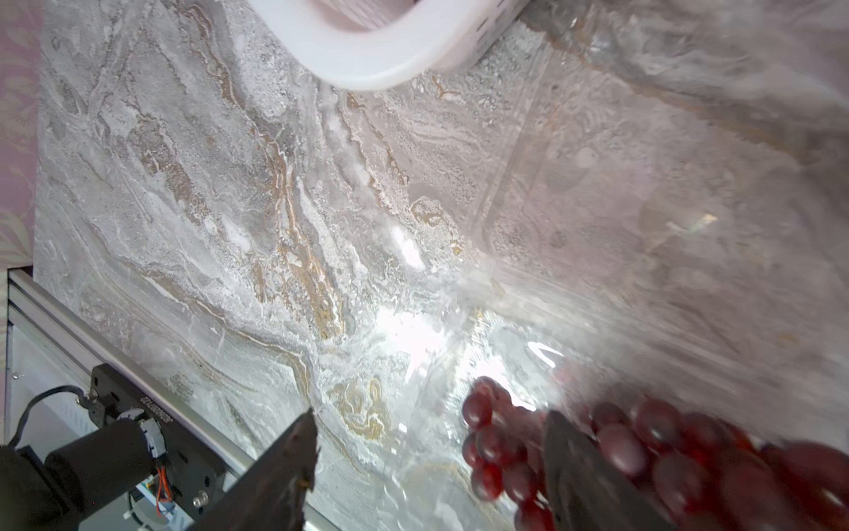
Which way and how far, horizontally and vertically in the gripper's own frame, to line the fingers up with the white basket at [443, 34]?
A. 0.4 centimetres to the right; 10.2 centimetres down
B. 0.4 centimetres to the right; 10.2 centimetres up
B
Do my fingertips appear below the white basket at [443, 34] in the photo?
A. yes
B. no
A
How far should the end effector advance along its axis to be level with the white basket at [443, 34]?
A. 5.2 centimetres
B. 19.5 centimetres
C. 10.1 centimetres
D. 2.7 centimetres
D
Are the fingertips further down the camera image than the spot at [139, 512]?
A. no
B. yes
A
